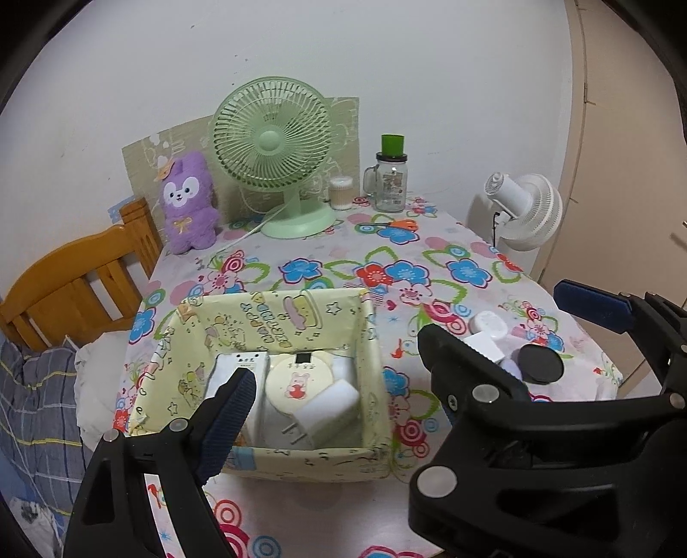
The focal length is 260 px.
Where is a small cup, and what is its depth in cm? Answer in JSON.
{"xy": [341, 193], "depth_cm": 60.2}
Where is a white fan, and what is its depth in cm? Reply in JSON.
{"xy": [526, 206], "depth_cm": 66.9}
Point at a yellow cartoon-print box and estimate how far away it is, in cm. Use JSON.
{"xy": [284, 318], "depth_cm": 25.7}
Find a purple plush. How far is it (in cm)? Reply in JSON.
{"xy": [189, 202], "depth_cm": 46.1}
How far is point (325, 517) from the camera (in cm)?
17.2
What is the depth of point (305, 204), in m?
0.603
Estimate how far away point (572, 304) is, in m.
0.109
